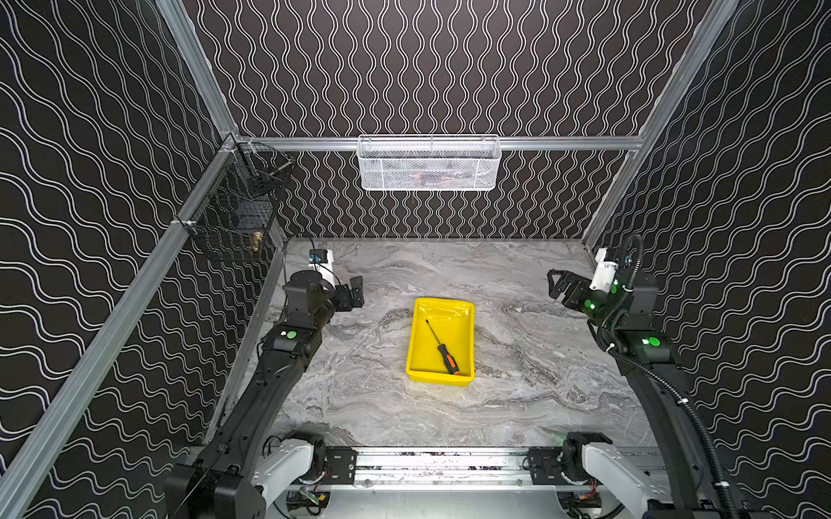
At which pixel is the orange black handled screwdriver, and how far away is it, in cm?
(450, 362), 89.5 cm
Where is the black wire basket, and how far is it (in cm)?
(232, 220), 95.4 cm
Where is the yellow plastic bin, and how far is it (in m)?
(453, 322), 1.007 m
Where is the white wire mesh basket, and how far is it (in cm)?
(442, 163), 61.6 cm
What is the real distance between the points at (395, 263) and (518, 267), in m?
0.45
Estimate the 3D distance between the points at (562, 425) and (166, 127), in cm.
116.3
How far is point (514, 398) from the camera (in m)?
0.87
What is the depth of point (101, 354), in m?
0.52
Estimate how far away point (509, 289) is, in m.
1.09
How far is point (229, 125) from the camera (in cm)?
89.4
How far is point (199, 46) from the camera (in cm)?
76.9
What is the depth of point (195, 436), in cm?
80.5
